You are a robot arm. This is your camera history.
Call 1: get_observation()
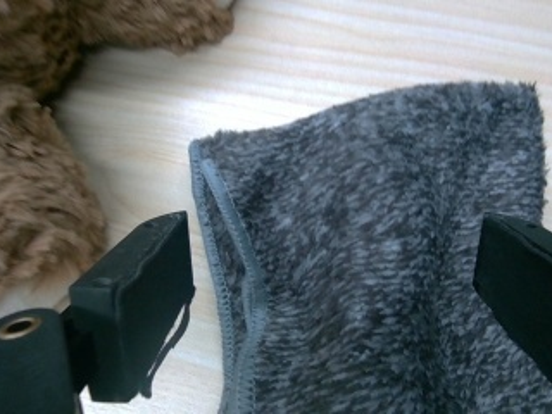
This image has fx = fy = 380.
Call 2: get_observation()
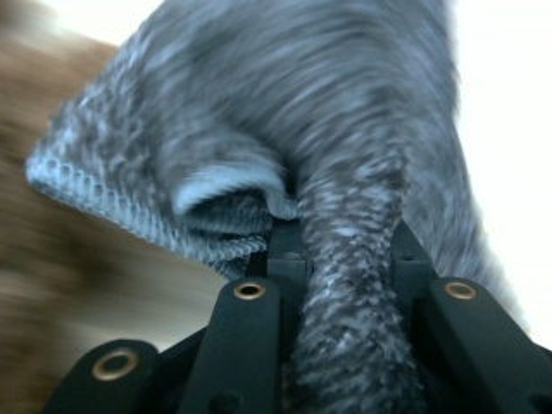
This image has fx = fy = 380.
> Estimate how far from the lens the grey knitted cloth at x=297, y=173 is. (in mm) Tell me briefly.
Roughly 89mm.
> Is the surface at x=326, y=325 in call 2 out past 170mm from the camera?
no
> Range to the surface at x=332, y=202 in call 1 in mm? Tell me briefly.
125mm, roughly.
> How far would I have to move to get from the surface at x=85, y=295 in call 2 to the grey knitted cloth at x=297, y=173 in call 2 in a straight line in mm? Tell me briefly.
Looks like 98mm.
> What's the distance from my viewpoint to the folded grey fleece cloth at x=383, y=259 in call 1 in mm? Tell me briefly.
Somewhere near 106mm.
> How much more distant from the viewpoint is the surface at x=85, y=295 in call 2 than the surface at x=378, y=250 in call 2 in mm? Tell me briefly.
It's 62mm deeper.
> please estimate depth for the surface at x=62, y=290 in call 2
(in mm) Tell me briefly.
140mm.
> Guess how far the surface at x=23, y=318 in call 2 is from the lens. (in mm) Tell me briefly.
It's 137mm away.
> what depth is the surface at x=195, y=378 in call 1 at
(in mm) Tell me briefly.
About 141mm from the camera.
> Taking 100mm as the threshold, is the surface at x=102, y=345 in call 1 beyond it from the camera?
no
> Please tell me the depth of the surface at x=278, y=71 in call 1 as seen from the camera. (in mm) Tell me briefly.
185mm from the camera.
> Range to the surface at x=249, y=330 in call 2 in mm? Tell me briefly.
Around 62mm.
